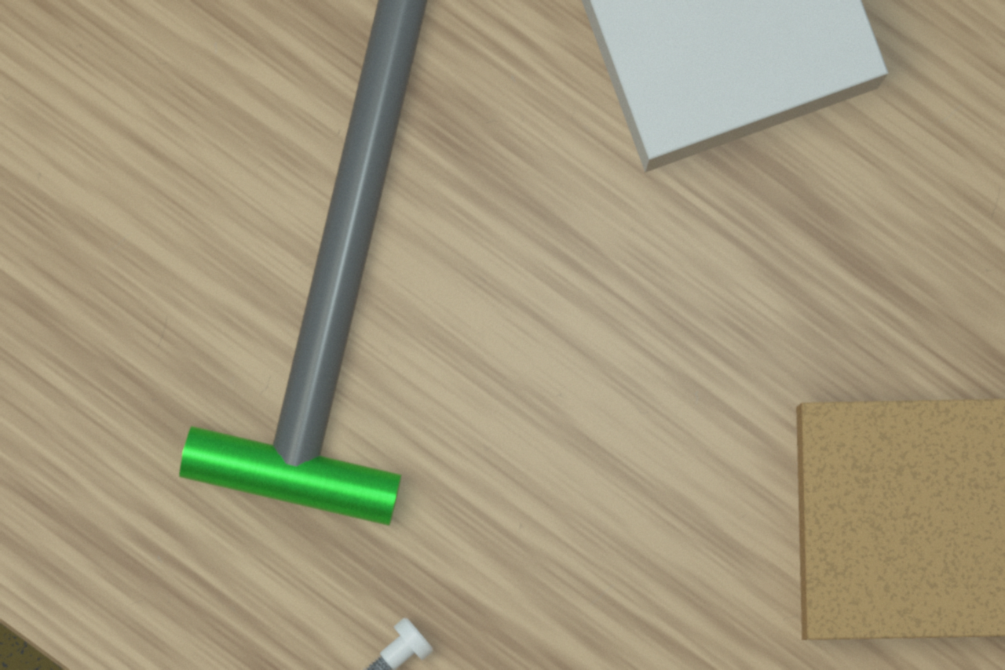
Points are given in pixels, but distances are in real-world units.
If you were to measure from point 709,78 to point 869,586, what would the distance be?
0.268 m

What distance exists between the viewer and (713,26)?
2.018 m

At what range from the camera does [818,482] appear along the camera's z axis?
2.017 meters

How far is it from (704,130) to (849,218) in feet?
0.338

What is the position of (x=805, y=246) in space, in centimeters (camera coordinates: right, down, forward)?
(15.6, -4.6, 206.6)

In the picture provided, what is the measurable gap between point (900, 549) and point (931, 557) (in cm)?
1.6

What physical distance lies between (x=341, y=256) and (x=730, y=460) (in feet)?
0.740

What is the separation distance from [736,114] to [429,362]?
8.05 inches

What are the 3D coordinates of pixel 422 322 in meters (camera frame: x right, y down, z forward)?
(-0.041, -0.007, 2.062)

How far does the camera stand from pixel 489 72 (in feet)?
6.800

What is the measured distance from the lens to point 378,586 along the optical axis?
2051mm

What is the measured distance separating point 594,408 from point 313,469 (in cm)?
14.9

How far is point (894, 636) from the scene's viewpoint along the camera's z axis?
2.011 meters

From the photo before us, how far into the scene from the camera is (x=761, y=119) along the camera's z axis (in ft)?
6.619

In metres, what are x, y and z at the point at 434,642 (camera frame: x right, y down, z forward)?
(-0.035, 0.158, 2.049)

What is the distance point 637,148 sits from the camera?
2063mm

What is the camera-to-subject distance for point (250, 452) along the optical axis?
2.032m

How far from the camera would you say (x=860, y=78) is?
201.6cm
